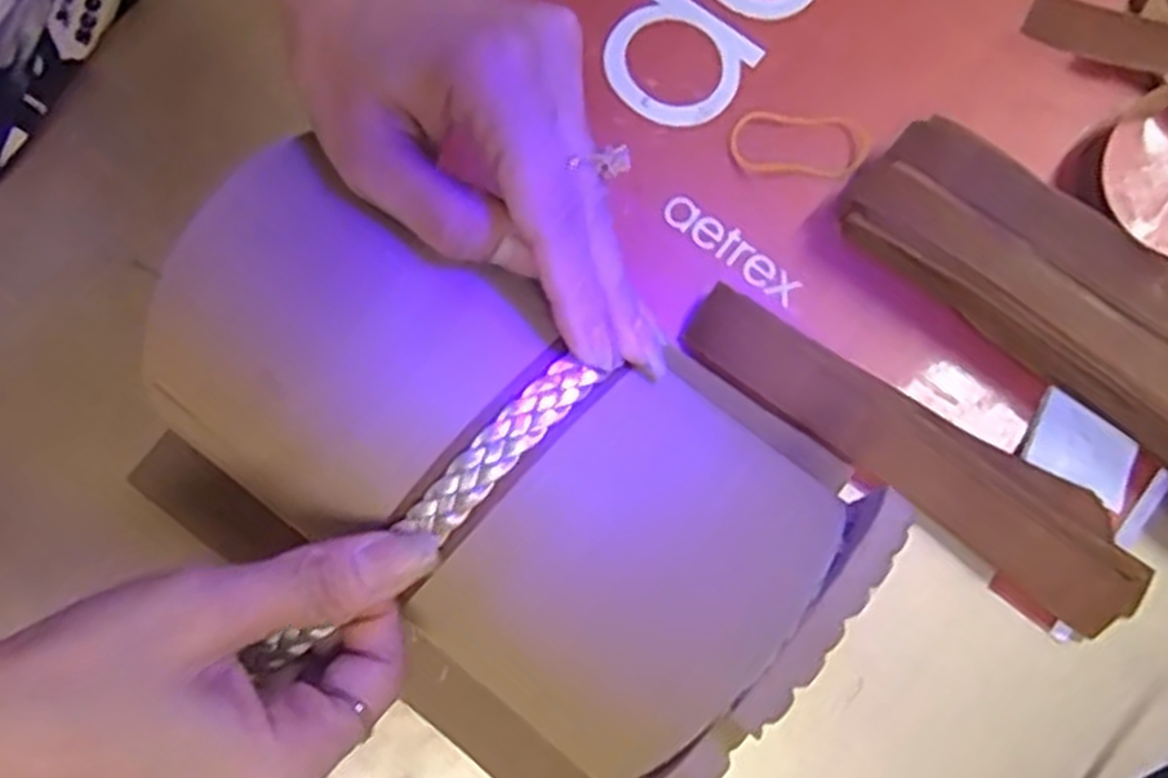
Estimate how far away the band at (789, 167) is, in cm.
37.8
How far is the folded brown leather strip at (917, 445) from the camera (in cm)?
35.0
